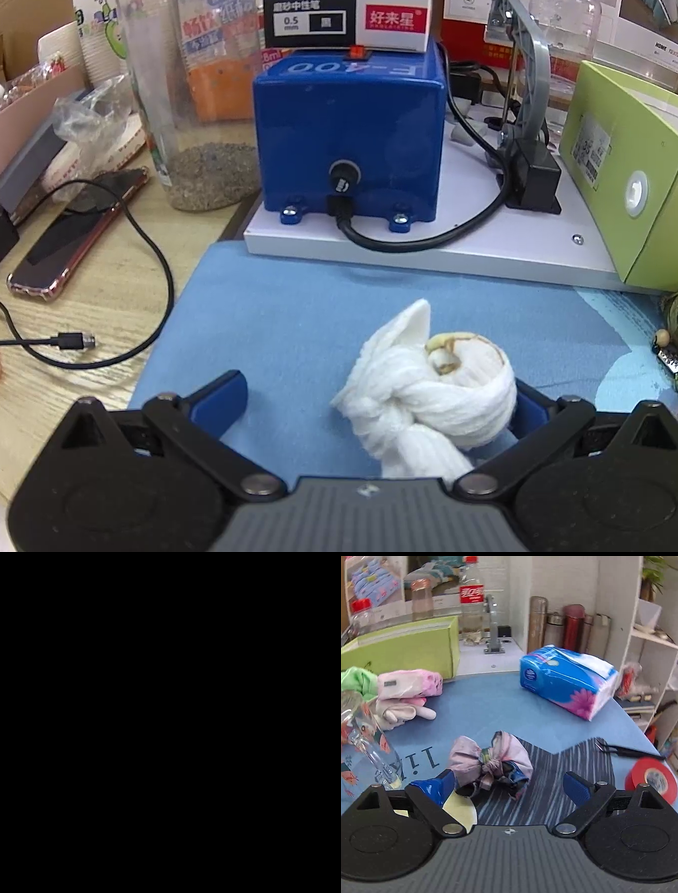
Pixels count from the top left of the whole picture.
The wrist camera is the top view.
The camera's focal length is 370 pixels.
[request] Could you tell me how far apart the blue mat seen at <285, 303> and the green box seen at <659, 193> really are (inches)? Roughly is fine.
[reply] 8 in
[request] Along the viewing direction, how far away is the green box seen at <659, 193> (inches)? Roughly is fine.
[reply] 5 in
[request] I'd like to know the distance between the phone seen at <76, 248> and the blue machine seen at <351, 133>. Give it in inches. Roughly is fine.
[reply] 9 in
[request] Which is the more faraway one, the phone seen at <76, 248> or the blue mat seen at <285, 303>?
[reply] The phone
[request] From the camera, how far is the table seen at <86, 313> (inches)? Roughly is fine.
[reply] 8 in
